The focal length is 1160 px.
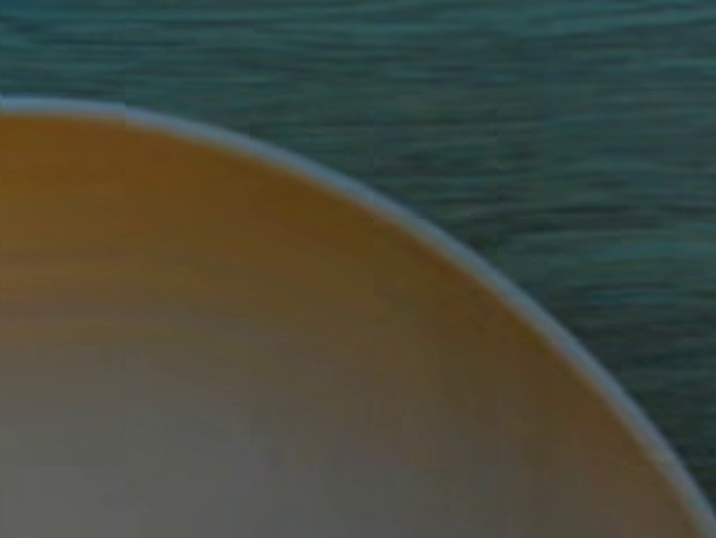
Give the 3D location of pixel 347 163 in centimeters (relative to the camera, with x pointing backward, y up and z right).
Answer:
(-16.2, 1.5, -0.1)

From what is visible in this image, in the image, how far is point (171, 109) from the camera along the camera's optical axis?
0.553 ft

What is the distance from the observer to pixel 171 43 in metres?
0.168

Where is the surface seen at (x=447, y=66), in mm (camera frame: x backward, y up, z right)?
(-158, 27, 12)

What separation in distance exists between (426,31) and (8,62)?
2.48 inches

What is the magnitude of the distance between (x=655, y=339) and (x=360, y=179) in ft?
0.149

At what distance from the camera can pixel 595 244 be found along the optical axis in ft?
0.504

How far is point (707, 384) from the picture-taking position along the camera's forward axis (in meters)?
0.150

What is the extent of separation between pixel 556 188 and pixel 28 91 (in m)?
0.079

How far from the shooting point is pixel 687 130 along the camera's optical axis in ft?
0.493

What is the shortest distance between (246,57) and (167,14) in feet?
0.044

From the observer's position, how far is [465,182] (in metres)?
0.158

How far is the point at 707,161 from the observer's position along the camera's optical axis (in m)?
0.150

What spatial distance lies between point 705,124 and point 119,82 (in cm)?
8.2

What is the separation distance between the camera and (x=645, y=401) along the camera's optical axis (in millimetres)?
152

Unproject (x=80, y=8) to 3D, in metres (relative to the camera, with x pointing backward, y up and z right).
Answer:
(-0.172, 0.038, -0.040)

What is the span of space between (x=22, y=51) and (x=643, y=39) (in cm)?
8.9

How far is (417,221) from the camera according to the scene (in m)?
0.157
